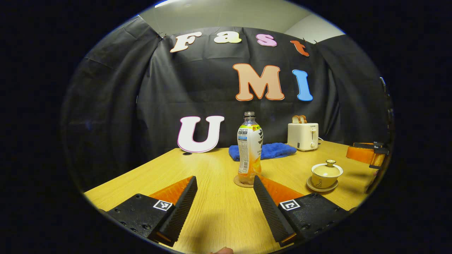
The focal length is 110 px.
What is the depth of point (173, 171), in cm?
34.4
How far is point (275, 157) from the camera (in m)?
0.458
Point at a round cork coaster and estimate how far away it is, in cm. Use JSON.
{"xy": [237, 182], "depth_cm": 26.8}
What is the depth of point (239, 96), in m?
0.730
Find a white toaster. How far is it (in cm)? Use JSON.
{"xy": [302, 131], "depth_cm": 49.5}
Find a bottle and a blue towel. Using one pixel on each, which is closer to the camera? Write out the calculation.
Bottle: pixel (250, 133), depth ~ 24.5 cm
Blue towel: pixel (277, 150), depth ~ 49.1 cm
Depths: 24.5 < 49.1
Closer: bottle
